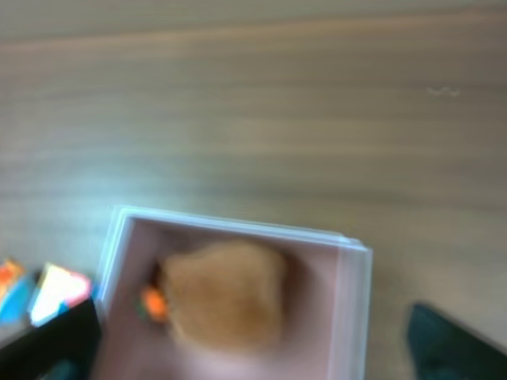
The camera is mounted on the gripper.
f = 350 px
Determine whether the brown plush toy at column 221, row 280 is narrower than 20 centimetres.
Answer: yes
